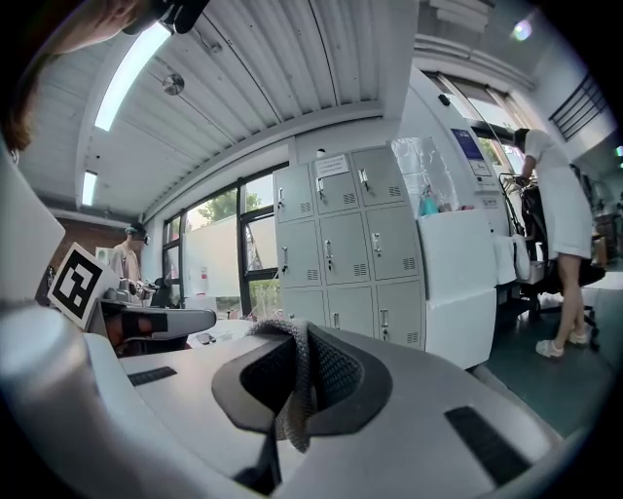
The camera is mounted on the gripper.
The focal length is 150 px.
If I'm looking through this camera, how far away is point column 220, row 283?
Approximately 2.01 metres
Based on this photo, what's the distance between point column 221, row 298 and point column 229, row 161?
Approximately 2.04 metres
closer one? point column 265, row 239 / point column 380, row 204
Point column 380, row 204
